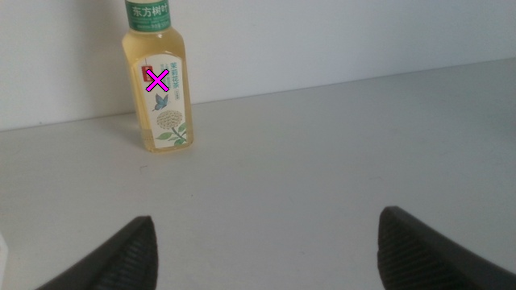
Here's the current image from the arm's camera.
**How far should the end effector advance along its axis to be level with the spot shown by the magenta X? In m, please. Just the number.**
0.285

